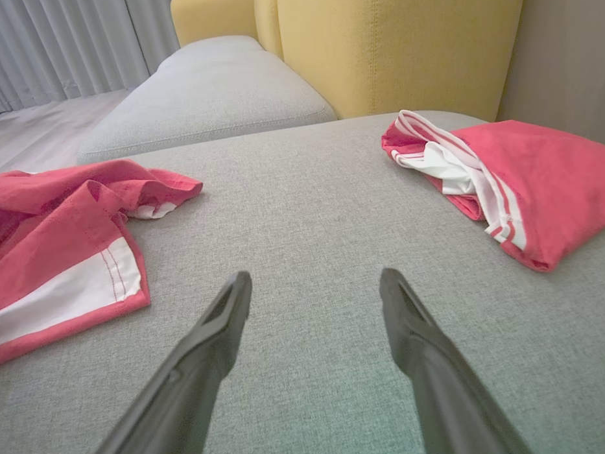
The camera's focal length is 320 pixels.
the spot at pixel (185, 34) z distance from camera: 265.8 centimeters
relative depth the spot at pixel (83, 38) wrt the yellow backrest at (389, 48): 261.5 centimeters
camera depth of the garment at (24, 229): 22.6 centimeters
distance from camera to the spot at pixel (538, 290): 19.0 centimeters
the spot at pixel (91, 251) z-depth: 21.6 centimeters
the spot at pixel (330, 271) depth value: 21.2 centimeters
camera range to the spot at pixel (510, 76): 64.4 centimeters
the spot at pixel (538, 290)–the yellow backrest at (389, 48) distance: 52.7 centimeters
